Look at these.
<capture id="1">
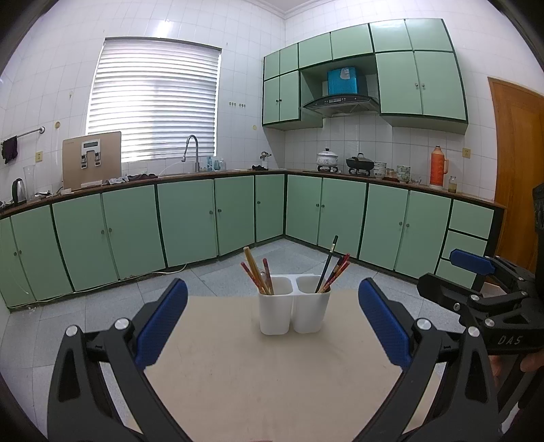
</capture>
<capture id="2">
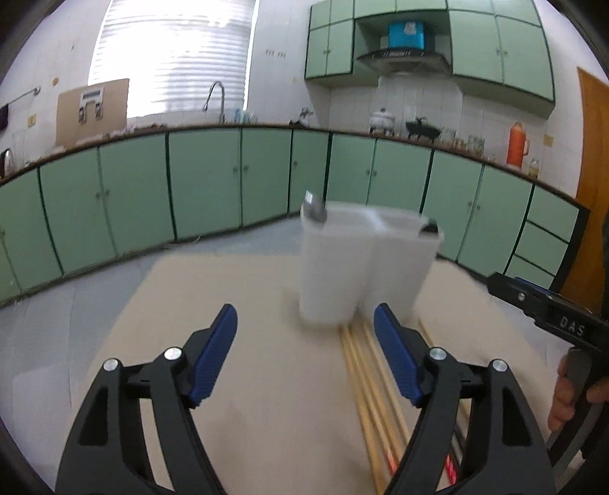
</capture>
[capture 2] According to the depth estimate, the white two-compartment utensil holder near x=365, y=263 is 22 centimetres from the camera.
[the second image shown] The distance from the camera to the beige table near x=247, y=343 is 23 centimetres.
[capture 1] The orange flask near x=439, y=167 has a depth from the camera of 119 centimetres.
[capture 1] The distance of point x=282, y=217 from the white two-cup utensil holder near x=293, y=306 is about 196 centimetres.
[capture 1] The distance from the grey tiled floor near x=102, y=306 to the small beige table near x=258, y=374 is 137 centimetres.
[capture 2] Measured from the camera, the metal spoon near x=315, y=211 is 24 centimetres away.
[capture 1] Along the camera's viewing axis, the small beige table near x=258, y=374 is 32 centimetres out.
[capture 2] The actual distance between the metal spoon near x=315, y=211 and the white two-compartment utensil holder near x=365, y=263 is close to 7 centimetres.
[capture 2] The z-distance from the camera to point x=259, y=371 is 20 centimetres.
